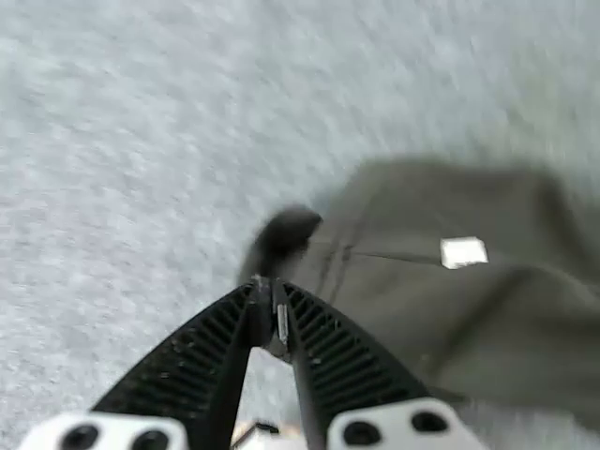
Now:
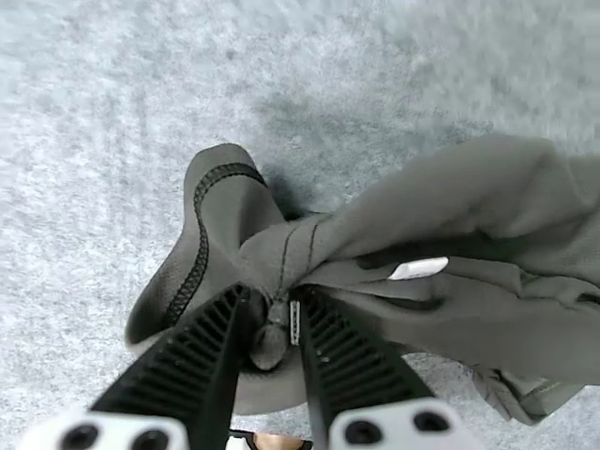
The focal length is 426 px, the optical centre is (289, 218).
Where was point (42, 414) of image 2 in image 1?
[72, 389]
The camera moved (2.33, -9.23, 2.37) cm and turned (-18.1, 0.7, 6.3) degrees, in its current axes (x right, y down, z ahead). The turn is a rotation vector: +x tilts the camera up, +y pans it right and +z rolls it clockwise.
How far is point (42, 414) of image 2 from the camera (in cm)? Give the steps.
Match in image 1: (72, 389)
Lens distortion: small
Without the rotation = (72, 389) rotated by (18.1, -0.7, -6.3) degrees = (94, 268)
Parallax in y = 268 − 414 = -146 px
Pixels from centre = 268 − 218 = 50 px
Depth = (focal length × move down − pixels from centre × move ahead) / parallax = (426 × (-9.23) − 50 × 2.37) / (-146) = (-3931.98 − 118.5) / (-146) = -4050.48 / (-146) = 27.7 cm
